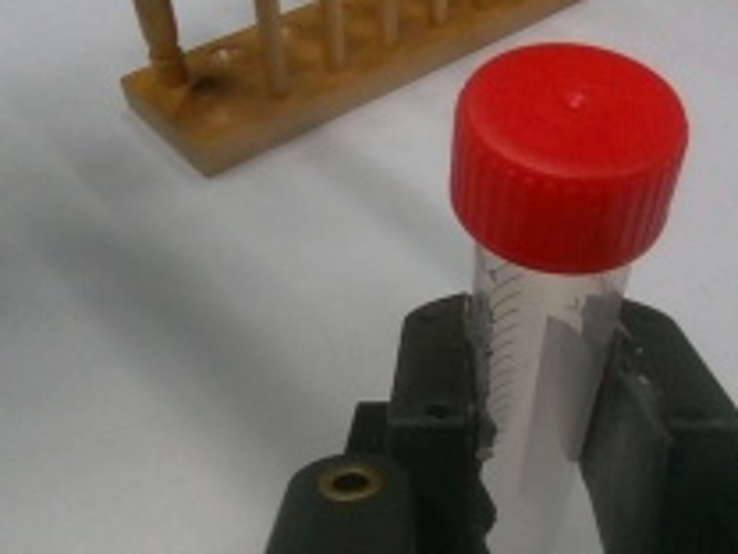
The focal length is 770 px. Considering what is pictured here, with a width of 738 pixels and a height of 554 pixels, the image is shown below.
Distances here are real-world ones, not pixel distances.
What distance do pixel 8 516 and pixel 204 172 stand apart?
0.153 metres

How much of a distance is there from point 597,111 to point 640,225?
0.034 feet

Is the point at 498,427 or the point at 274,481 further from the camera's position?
the point at 274,481

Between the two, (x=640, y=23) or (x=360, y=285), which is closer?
(x=360, y=285)

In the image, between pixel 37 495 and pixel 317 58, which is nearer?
pixel 37 495

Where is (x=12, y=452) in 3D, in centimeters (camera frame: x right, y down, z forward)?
(-10.5, 5.3, 24.0)

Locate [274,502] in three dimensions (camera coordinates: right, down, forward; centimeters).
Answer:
(-2.7, 6.5, 22.4)

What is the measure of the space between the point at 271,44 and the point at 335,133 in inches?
1.78

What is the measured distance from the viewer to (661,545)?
7.3 cm

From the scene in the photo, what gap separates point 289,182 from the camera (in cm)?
32.3

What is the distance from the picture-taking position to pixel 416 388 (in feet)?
0.269

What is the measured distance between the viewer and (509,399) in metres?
0.083

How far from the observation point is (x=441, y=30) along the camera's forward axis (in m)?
0.371

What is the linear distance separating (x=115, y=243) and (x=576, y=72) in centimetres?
26.0

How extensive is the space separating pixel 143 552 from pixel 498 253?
181 millimetres

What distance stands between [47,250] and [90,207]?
0.026 m

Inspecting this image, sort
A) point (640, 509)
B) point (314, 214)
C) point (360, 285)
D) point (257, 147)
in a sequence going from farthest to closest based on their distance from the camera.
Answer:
point (257, 147) > point (314, 214) > point (360, 285) > point (640, 509)

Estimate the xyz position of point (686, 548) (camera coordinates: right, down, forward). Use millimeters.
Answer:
(32, 27, 73)

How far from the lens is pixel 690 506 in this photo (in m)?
0.072

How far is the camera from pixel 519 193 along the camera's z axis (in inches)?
2.46

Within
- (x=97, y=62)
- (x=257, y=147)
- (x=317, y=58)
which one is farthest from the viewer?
(x=97, y=62)

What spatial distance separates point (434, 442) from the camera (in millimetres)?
75

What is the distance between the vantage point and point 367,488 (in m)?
0.070
